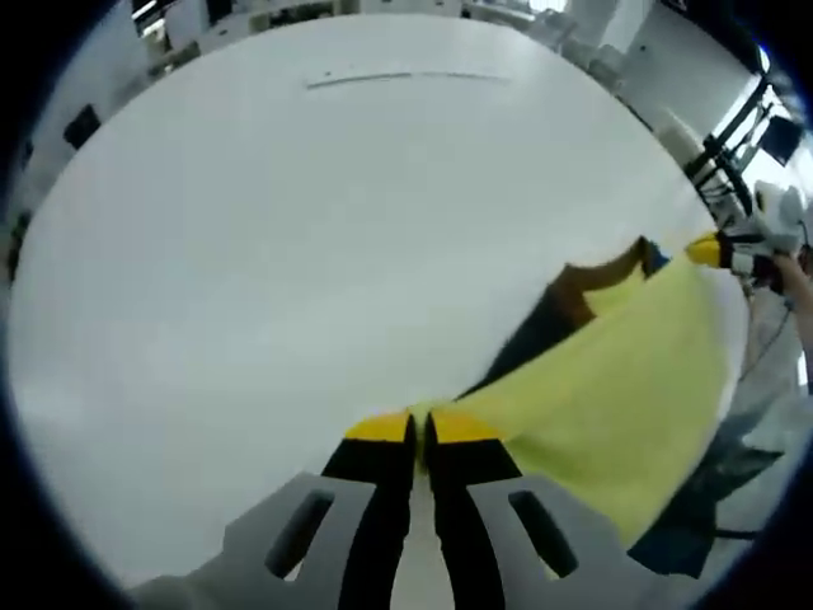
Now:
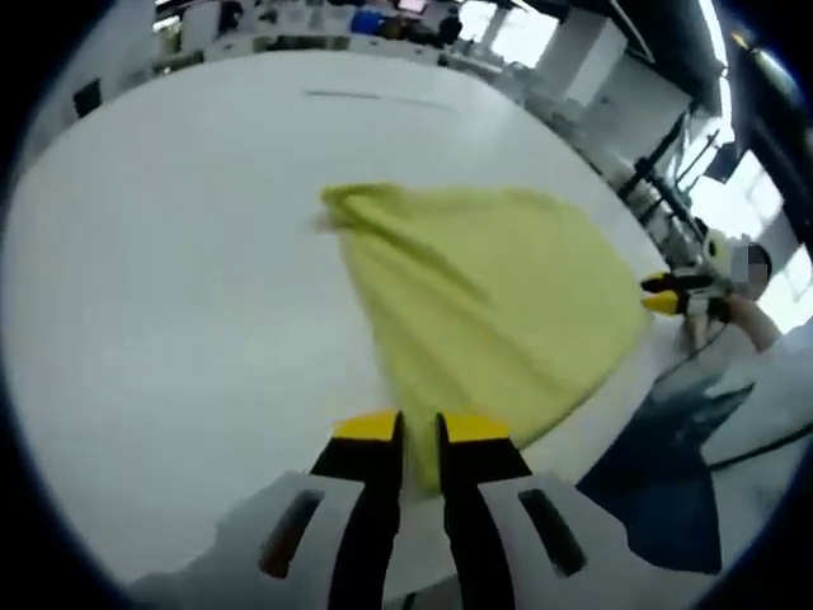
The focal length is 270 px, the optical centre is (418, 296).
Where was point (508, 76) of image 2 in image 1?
[541, 24]
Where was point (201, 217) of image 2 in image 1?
[198, 390]
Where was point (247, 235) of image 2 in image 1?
[268, 431]
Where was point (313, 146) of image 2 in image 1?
[324, 208]
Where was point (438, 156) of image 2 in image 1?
[520, 191]
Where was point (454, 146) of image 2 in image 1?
[534, 160]
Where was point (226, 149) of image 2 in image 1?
[200, 231]
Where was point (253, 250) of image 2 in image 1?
[286, 458]
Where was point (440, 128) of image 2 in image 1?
[507, 125]
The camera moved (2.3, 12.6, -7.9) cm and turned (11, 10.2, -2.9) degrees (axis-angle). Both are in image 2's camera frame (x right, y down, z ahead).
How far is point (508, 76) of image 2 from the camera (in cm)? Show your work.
Match in image 1: (541, 24)
Lens distortion: too large to triangulate
Depth by eye ≈ 156.2 cm
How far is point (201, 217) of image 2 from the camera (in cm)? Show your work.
Match in image 1: (198, 390)
Lens distortion: too large to triangulate
Depth by eye ≈ 15.2 cm
